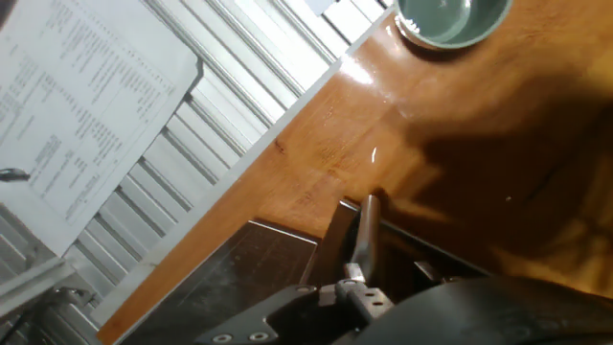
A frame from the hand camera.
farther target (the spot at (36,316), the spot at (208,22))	The spot at (36,316)
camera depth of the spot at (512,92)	0.408 m
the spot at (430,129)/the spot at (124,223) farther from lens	The spot at (124,223)
